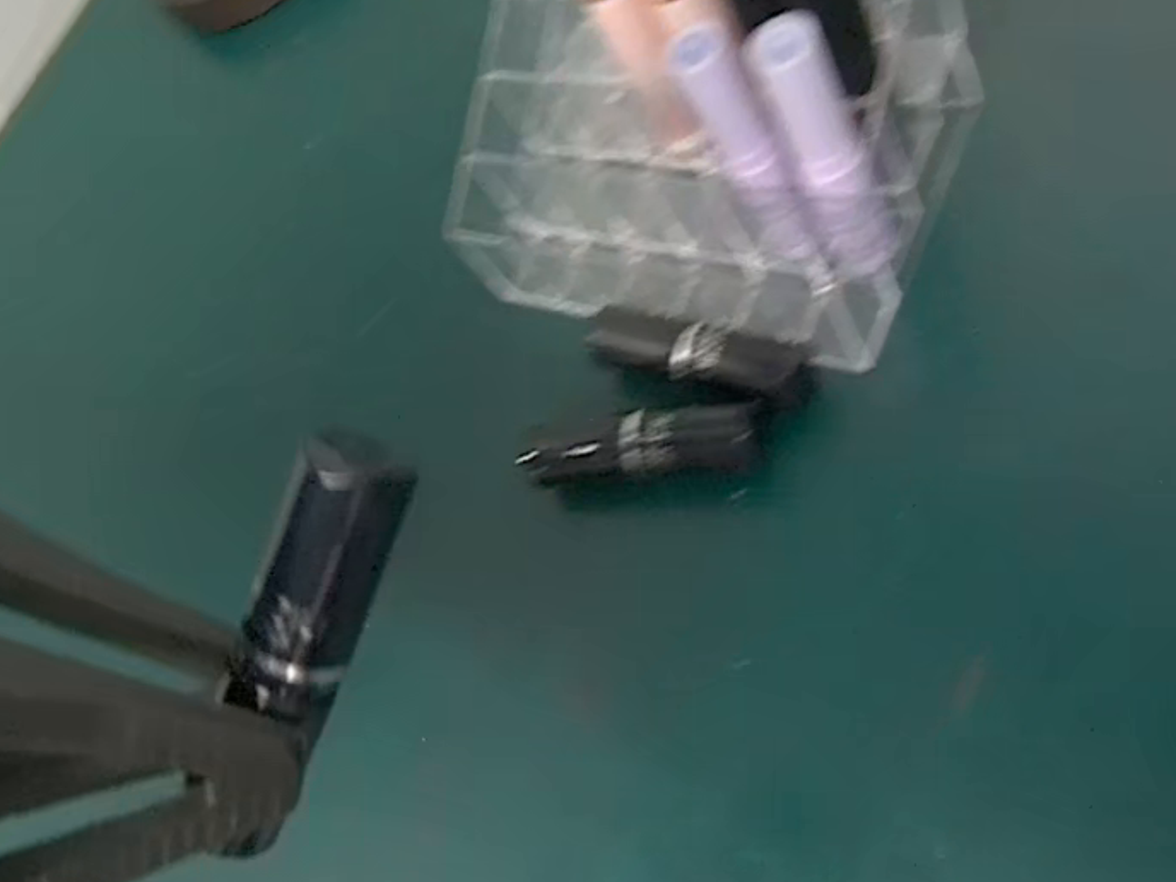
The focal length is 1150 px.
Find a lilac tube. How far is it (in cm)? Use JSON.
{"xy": [792, 57], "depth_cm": 29.5}
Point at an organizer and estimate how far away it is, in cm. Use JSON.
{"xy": [689, 248], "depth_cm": 39.1}
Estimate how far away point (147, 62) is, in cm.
60.4
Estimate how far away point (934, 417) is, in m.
0.336
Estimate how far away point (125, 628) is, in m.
0.200
